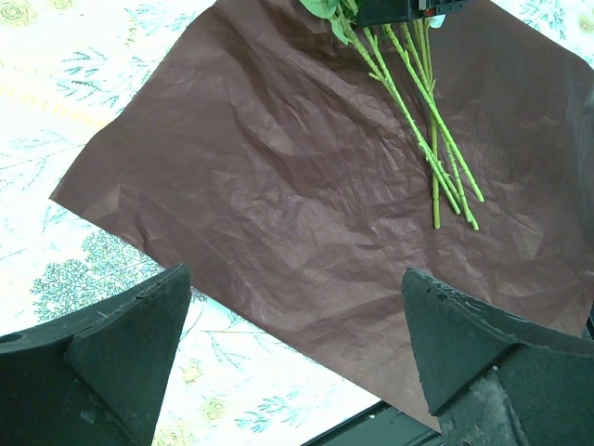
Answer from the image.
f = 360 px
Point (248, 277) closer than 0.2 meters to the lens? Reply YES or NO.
NO
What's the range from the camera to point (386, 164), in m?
Maybe 0.405 meters.
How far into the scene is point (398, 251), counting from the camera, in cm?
39.0 centimeters from the camera.
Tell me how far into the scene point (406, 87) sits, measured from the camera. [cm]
Approximately 42.8 centimeters.
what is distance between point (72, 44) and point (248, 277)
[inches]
Around 10.8 inches, point to point.
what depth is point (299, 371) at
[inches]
About 13.3 inches from the camera.
